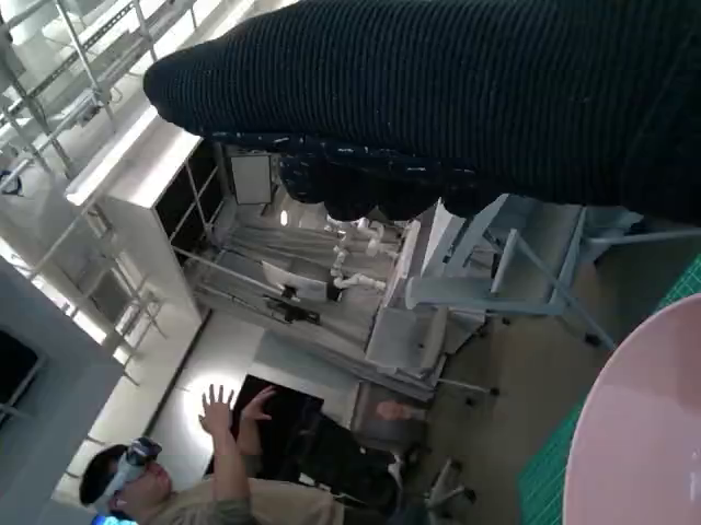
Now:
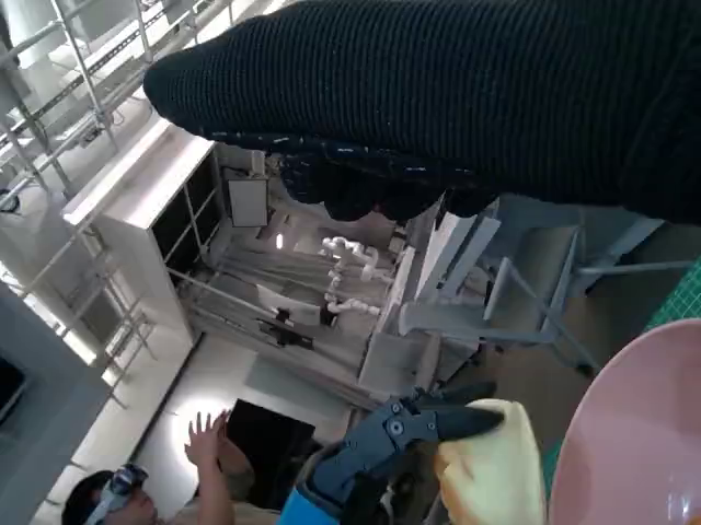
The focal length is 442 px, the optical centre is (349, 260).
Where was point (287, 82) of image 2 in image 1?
moved
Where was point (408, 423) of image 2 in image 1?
moved
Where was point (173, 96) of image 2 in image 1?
on the gripper
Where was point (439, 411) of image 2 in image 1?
moved
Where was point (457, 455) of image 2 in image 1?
moved
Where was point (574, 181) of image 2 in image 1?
on the gripper
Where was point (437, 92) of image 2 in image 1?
moved
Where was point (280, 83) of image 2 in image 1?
moved
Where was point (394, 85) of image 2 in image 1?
moved
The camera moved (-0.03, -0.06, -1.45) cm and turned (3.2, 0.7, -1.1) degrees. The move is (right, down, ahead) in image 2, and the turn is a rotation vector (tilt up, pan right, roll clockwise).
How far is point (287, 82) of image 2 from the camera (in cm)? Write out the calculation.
Same point in image 1: it moved, so can't triangulate
Depth by eye ≈ 9.7 cm
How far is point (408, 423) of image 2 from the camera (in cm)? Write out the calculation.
Same point in image 1: it moved, so can't triangulate
Depth by eye ≈ 25.9 cm
